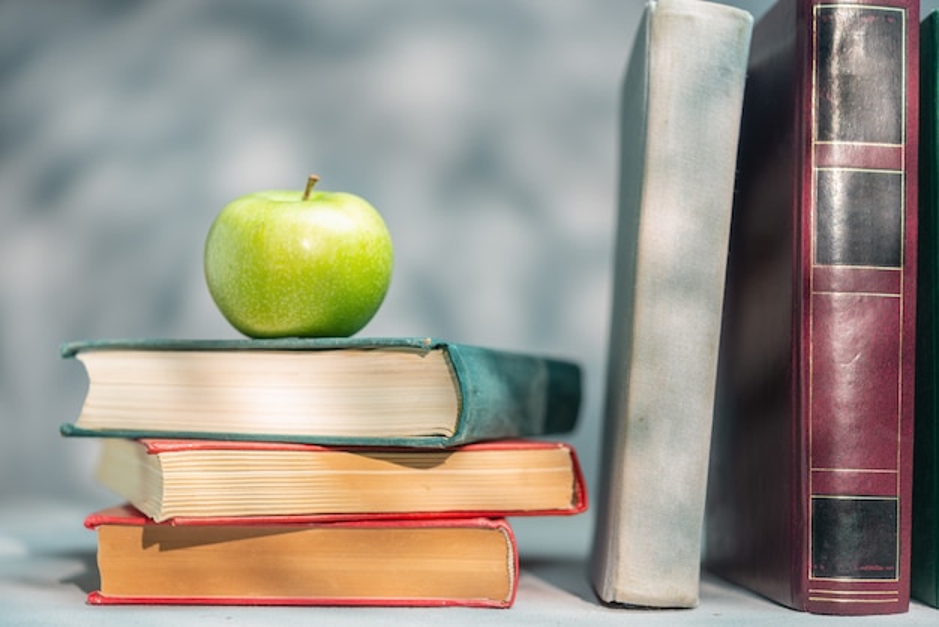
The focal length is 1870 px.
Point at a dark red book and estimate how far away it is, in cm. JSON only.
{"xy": [305, 563], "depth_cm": 74.1}
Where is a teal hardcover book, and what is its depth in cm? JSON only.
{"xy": [323, 392], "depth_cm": 74.7}
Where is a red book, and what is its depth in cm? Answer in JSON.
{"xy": [341, 479], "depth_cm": 74.0}
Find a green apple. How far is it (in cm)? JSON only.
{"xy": [299, 263], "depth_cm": 76.9}
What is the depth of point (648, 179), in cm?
72.5
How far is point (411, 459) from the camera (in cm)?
74.4
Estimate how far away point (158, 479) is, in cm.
72.6
